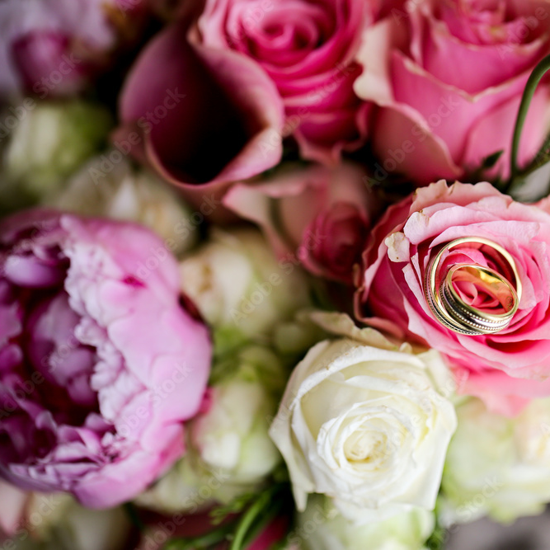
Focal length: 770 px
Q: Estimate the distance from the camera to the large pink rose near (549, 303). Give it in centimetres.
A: about 16.5 centimetres
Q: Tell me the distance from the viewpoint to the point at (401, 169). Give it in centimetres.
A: about 21.4 centimetres
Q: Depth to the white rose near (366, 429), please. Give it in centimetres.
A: about 17.8 centimetres
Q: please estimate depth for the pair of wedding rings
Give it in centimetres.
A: about 16.4 centimetres
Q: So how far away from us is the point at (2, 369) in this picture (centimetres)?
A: about 18.9 centimetres
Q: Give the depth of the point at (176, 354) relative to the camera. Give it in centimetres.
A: about 19.0 centimetres
